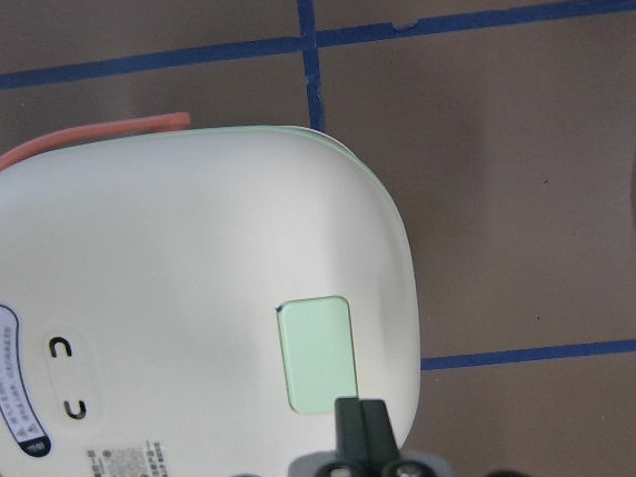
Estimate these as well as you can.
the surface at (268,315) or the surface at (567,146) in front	surface at (268,315)
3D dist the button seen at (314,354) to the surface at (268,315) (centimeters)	2.2
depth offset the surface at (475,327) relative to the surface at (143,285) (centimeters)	19.8
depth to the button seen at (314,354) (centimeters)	18.4
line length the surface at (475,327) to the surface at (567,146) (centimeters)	14.2
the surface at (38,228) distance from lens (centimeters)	17.7
